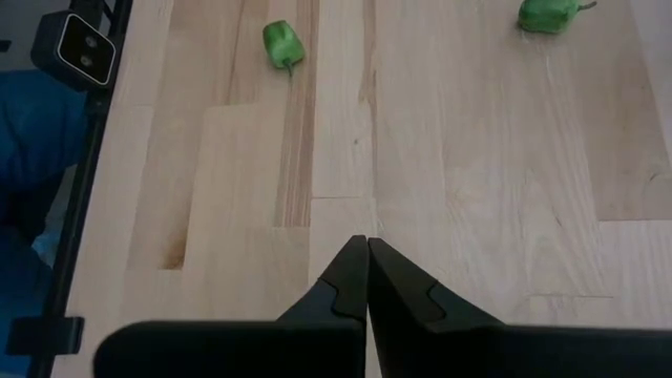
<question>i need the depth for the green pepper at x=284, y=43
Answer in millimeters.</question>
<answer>259</answer>
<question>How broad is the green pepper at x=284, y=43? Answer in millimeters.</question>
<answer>25</answer>
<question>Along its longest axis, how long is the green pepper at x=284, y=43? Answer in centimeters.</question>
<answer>3.5</answer>
